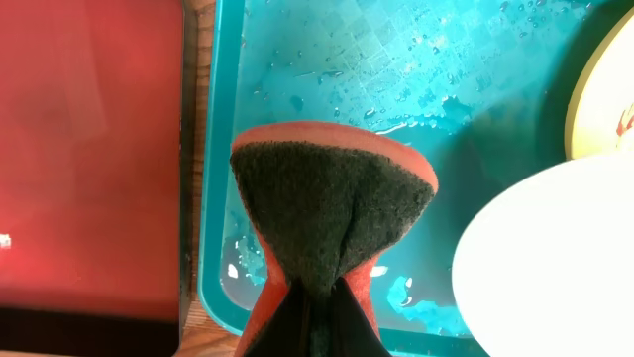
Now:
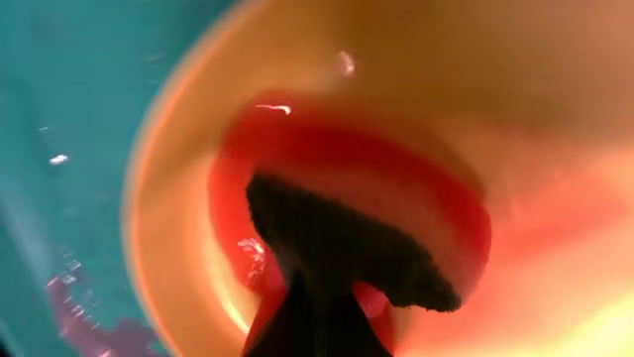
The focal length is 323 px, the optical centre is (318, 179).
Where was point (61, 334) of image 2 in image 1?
[217, 283]
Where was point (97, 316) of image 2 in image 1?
[250, 262]
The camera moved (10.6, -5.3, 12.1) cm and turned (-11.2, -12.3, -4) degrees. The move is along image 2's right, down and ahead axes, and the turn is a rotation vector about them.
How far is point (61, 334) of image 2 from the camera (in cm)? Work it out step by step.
Same point in image 1: (217, 283)
Lens distortion: small
With the camera's turn undone = (217, 283) rotated by (11.2, 12.3, 4) degrees = (288, 209)
Shift in x = 288 − 61 = 227 px
Pixels from centre = 288 − 318 = -30 px
Depth = (focal length × move right − pixels from centre × move ahead) ÷ shift = (323 × 10.6 − (-30) × 12.1) ÷ 227 = (3423.8 − (-363)) ÷ 227 = 3786.8 ÷ 227 = 16.7 cm
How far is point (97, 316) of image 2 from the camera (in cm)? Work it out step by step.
Same point in image 1: (250, 262)
Lens distortion: small
With the camera's turn undone = (250, 262) rotated by (11.2, 12.3, 4) degrees = (318, 194)
Shift in x = 318 − 97 = 221 px
Pixels from centre = 318 − 318 = 0 px
Depth = (focal length × move right − pixels from centre × move ahead) ÷ shift = (323 × 10.6 − 0 × 12.1) ÷ 221 = (3423.8 − 0) ÷ 221 = 3423.8 ÷ 221 = 15.5 cm
